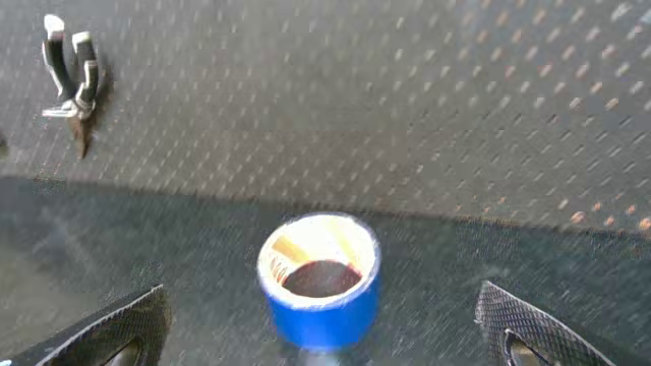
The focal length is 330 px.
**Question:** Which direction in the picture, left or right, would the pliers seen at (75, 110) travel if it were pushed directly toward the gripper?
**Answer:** right

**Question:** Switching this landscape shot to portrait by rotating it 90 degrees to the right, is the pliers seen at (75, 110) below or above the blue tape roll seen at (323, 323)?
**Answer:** above

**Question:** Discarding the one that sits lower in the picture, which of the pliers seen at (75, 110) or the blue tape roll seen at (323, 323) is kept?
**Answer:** the pliers

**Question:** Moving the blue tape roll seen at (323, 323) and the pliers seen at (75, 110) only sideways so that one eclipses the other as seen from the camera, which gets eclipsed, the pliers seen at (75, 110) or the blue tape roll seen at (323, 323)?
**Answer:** the pliers

